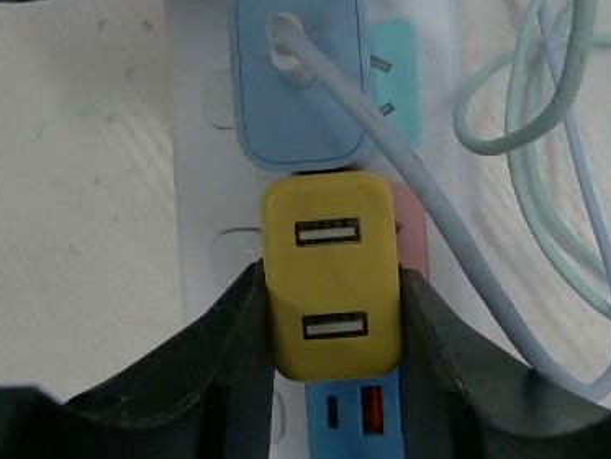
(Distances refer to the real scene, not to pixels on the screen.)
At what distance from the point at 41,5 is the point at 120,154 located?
0.055 metres

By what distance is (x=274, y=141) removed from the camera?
0.423 feet

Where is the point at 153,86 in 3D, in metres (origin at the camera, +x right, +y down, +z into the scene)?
(-0.048, -0.045, 0.205)

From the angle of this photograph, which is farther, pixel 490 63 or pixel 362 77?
pixel 490 63

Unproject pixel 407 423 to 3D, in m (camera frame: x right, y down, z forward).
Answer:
(0.021, 0.040, 0.135)

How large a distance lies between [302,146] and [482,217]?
8.3cm

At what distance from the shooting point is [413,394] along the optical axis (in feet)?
0.406

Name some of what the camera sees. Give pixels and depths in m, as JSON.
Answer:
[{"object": "yellow plug", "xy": [328, 245], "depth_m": 0.123}]

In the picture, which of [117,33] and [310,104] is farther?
[117,33]

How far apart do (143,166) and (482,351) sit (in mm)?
142

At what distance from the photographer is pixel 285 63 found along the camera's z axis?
0.123m

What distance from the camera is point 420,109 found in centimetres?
17.0

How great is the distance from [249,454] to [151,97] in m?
0.131

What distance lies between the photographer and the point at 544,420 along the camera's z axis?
6.7 centimetres

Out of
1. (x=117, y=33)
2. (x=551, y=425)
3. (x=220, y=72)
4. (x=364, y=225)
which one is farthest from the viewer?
(x=117, y=33)

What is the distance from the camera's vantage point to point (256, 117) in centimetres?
12.9

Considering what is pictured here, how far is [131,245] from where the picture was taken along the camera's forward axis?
20.9 cm

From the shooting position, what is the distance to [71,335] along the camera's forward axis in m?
0.215
